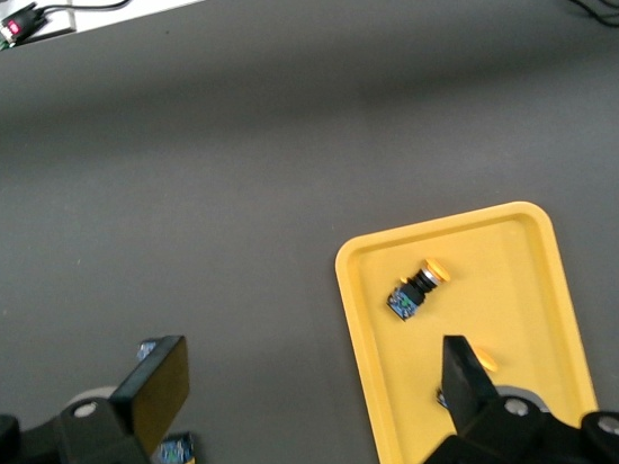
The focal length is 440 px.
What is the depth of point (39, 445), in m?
0.10
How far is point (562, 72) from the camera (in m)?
0.54
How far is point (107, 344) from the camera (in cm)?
61.9
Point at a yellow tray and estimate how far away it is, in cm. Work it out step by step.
Location: (505, 297)
Edge pixels: (356, 358), (572, 307)
Size in pixels = √((572 - 356)² + (358 - 307)²) = 222 px
True size ≈ 26.5 cm
Depth = focal length · true size / size in pixels = 440 · 26.5 / 222 = 52.5 cm
